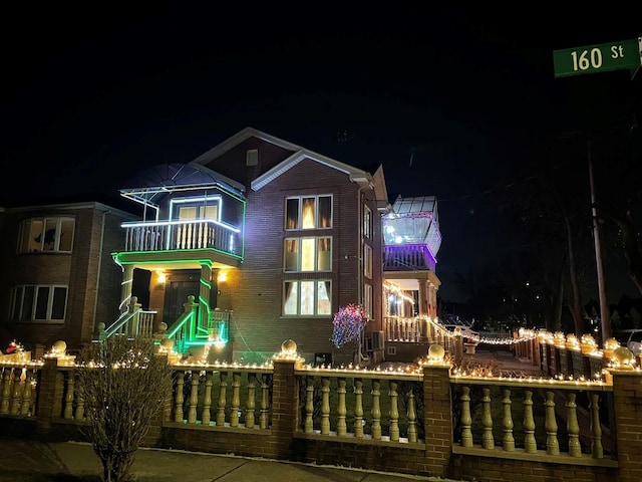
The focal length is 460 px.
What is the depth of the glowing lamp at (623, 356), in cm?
522.3
